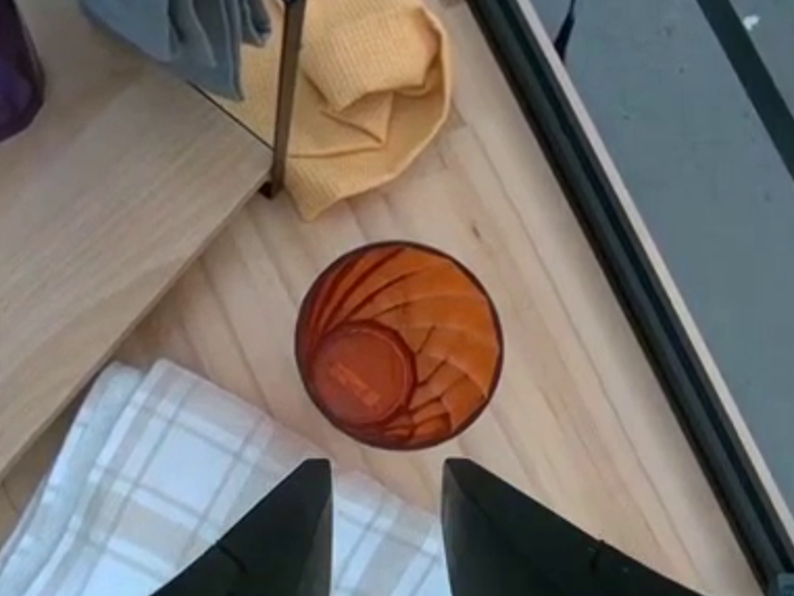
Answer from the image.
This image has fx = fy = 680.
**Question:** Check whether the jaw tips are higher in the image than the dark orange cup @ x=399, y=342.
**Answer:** no

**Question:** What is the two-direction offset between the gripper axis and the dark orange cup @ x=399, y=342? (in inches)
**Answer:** 1.1 in right; 2.7 in down

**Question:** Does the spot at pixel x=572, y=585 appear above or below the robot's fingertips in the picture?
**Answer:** below

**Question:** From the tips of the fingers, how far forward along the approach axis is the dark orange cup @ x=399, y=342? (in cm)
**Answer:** about 27.8 cm

